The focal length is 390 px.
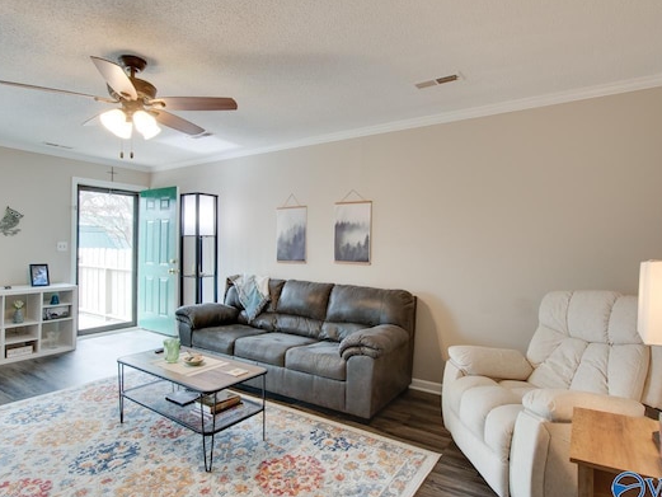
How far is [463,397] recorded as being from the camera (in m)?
2.37

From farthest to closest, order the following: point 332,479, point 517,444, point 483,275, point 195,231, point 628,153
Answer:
point 195,231 → point 483,275 → point 628,153 → point 332,479 → point 517,444

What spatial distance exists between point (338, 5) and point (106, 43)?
1431 mm

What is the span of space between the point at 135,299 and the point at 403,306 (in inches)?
176

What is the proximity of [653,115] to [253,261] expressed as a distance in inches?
161

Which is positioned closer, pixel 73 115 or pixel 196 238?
pixel 73 115

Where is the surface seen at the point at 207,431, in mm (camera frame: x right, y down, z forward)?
(-740, 1097, 2355)

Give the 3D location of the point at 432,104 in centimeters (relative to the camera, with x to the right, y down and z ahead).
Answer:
(87, -123, 334)

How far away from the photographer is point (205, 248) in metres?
5.43

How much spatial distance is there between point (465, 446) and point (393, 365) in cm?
91

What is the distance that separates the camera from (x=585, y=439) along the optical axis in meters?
1.50

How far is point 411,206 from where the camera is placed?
3742 millimetres

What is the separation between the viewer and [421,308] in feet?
12.1

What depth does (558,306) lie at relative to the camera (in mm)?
2776

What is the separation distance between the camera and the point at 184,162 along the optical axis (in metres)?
5.70

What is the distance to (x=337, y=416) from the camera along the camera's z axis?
10.1ft

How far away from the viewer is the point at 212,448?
2444mm

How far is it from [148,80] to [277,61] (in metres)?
1.05

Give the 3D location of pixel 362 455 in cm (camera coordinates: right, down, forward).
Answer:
(20, 133, 252)

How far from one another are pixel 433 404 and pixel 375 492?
52.9 inches

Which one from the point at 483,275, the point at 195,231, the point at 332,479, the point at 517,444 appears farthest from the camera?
the point at 195,231

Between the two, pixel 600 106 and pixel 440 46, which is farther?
pixel 600 106
